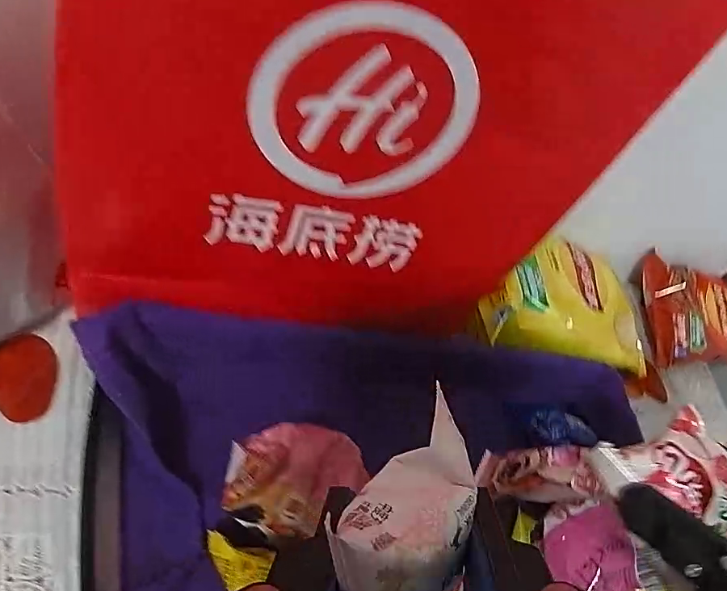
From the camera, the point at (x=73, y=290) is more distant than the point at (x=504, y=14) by 0.068 meters.
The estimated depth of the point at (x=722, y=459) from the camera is 0.154 meters.
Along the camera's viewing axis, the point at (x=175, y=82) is 0.151 meters out.
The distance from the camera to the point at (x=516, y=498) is 0.234 meters.
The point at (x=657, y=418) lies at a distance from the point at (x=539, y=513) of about 0.219 meters.
